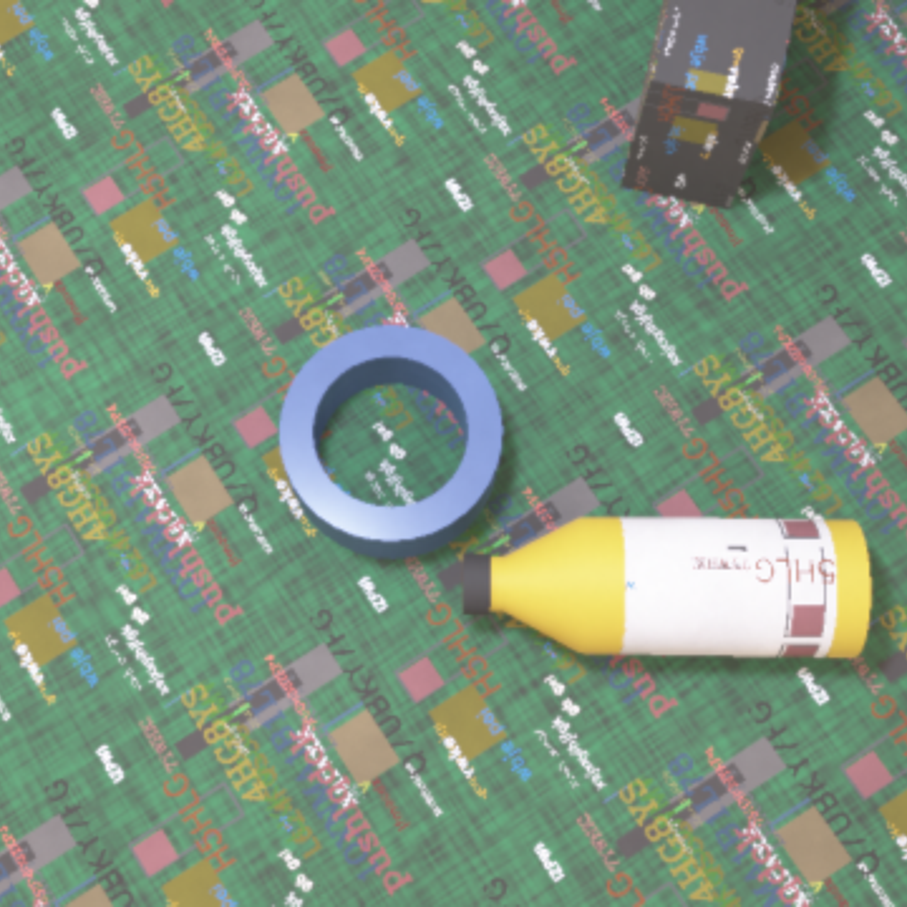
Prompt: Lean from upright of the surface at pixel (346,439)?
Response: Approx. 90°.

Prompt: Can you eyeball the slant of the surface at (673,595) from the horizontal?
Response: Approx. 18°.

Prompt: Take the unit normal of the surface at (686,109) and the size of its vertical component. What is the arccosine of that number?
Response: Approx. 90°.

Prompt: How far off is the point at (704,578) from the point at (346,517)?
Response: Approx. 17cm.

